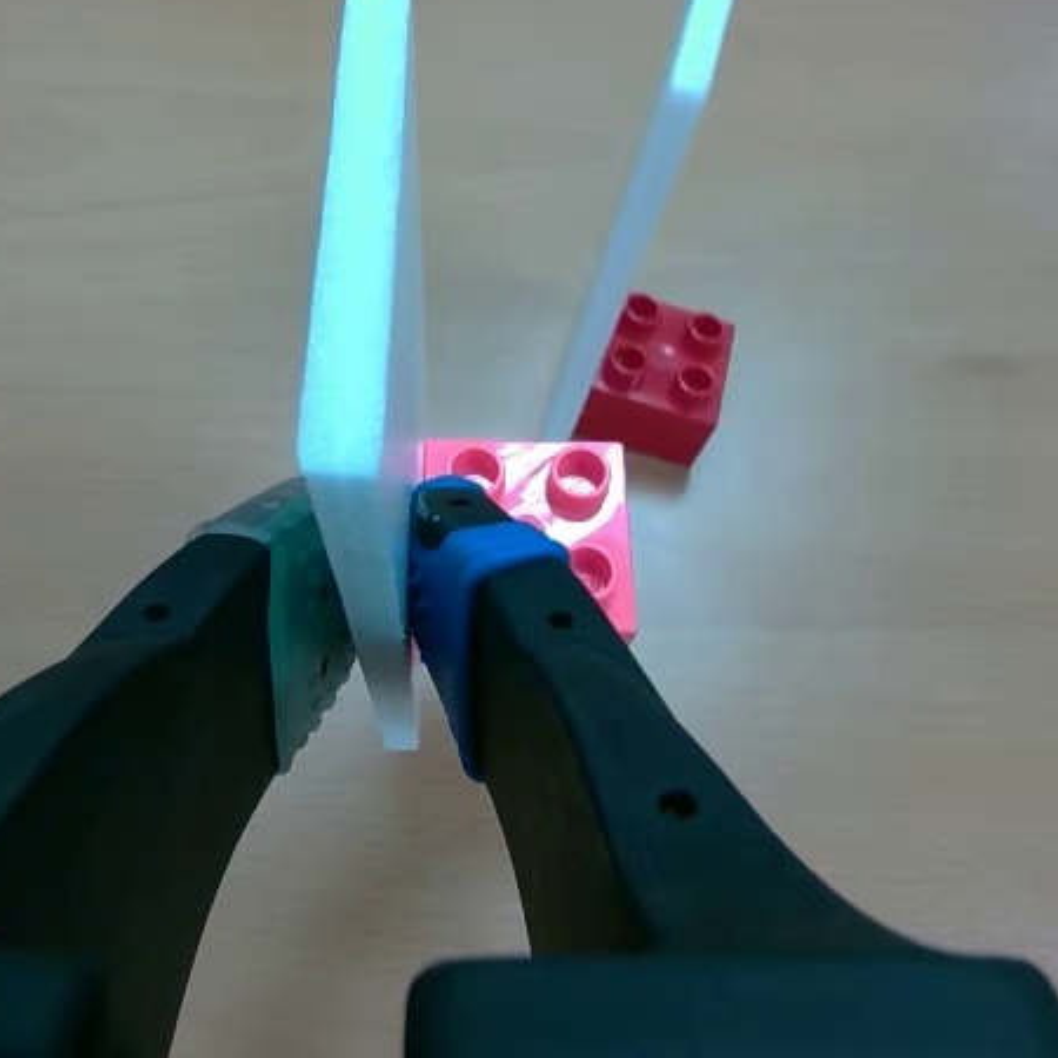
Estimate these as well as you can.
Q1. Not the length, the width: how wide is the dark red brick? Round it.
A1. Roughly 3 centimeters.

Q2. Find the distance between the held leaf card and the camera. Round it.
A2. Close to 8 centimeters.

